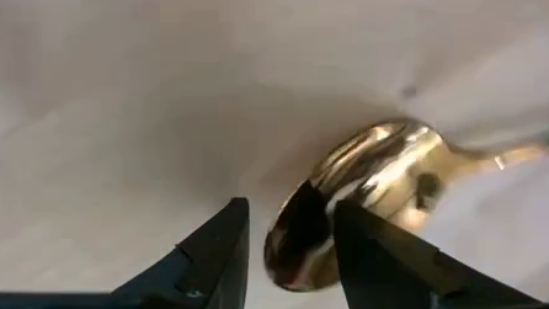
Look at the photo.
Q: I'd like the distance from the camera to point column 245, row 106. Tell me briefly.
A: That's 11.8 centimetres.
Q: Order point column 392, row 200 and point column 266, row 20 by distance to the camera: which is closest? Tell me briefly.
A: It looks like point column 266, row 20 is nearer.
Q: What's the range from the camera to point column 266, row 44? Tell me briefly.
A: 11.3 centimetres.
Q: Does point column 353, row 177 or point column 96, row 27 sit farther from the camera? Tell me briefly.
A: I'd go with point column 353, row 177.
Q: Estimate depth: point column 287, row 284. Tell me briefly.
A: I'd say 13.6 centimetres.
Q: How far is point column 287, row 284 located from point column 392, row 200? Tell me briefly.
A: 4.5 centimetres
